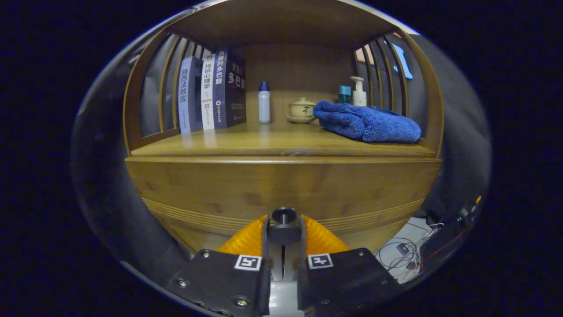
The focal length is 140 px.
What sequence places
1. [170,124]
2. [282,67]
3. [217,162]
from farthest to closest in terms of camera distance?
[282,67]
[170,124]
[217,162]

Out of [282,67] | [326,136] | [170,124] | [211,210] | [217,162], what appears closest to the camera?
[217,162]

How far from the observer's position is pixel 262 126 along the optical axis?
0.330 m

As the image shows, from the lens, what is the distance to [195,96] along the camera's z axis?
0.284 m

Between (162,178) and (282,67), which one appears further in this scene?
(282,67)

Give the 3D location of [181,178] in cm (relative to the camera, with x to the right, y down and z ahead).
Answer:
(-12.8, 2.0, 14.3)

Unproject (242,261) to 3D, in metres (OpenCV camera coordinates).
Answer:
(-0.024, 0.063, 0.061)

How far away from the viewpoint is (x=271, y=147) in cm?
14.9

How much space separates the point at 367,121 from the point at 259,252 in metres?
0.199

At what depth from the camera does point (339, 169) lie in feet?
0.469

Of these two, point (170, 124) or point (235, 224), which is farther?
point (170, 124)

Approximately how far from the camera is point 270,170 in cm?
14.0

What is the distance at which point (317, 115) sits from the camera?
0.914 feet

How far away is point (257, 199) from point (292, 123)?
11.46 inches

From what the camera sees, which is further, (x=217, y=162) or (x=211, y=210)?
(x=211, y=210)

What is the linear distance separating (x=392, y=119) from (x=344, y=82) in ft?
1.183

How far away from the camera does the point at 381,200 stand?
0.166m

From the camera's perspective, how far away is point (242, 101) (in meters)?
0.403

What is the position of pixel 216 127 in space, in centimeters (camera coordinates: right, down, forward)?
(-17.2, -10.5, 32.0)

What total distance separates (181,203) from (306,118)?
344 mm

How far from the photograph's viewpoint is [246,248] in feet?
0.267

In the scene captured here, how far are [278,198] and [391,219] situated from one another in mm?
210

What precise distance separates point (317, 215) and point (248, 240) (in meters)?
0.101
